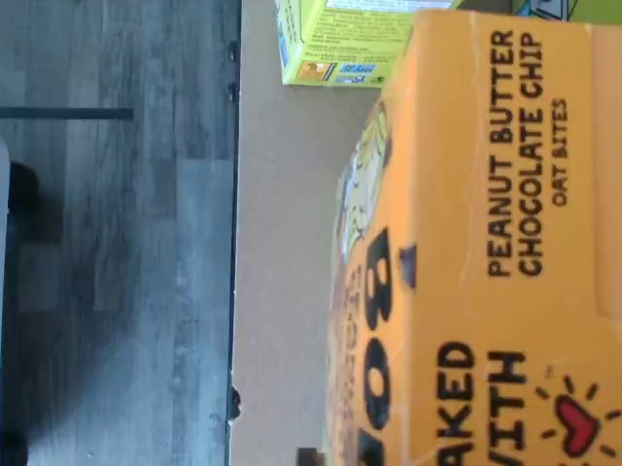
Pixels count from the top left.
The spot at 363,113 is at a depth of 11 in.
Of the spot at 287,102 and the spot at 21,284, the one with the larger depth is the spot at 21,284.
From where the picture was taken, the spot at 134,382 is about 37 in away.
The spot at 22,287 appears at a camera distance of 36 in.
